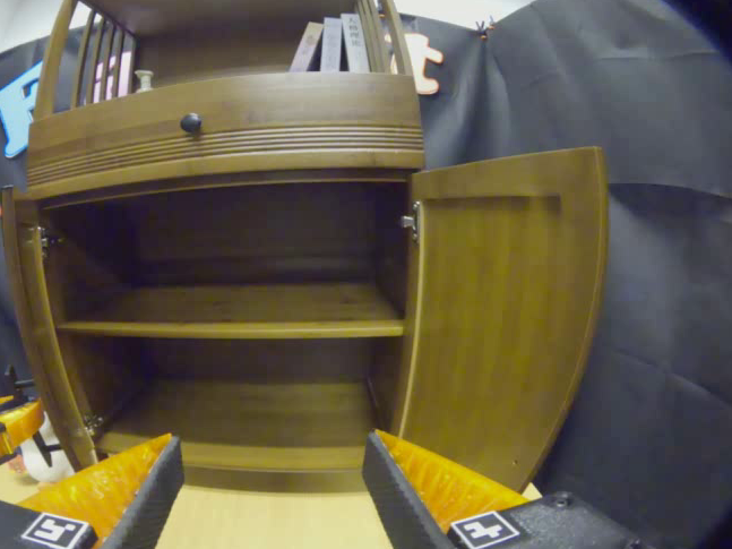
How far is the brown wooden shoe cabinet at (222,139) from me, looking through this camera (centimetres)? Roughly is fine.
I'd say 39 cm.
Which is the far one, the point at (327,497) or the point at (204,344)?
The point at (204,344) is the farther one.
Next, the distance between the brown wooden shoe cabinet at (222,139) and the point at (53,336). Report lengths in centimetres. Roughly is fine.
About 40 cm.
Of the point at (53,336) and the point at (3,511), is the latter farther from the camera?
No.
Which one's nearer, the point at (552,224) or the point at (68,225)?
The point at (552,224) is nearer the lens.
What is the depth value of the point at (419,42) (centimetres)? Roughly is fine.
Close to 95 cm.
